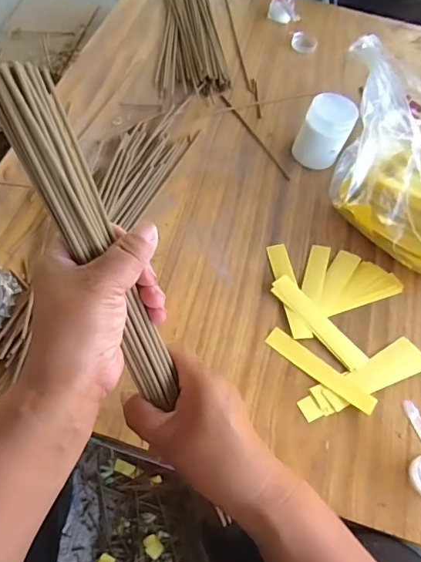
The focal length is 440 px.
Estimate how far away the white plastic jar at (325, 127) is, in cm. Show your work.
Opposite edges: (343, 95), (308, 169)
Actual span ≈ 9.8 cm
Apparent span = sqrt((343 - 308)^2 + (169 - 95)^2) = 82 px
Distance = focal length * actual span / apparent span = 440 * 9.8 / 82 = 52.6 cm
